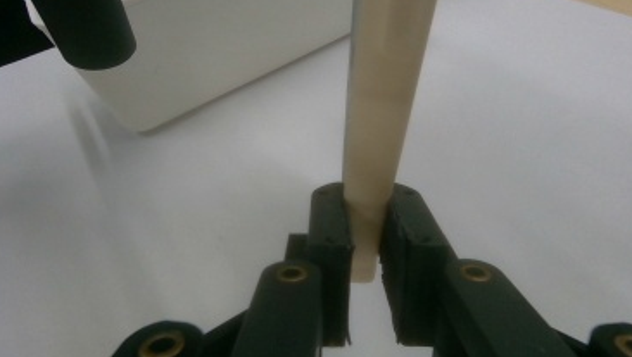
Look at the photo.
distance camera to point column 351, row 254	8 centimeters
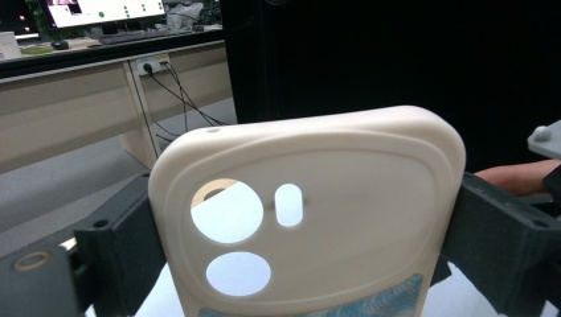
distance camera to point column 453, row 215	8 centimeters
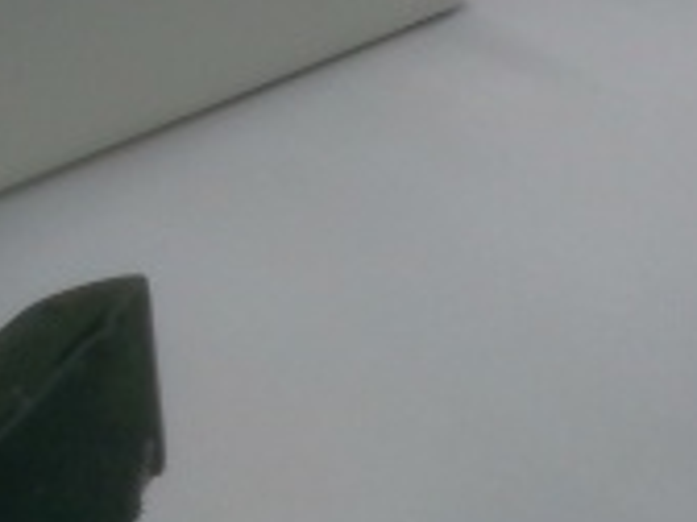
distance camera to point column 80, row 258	34 centimeters
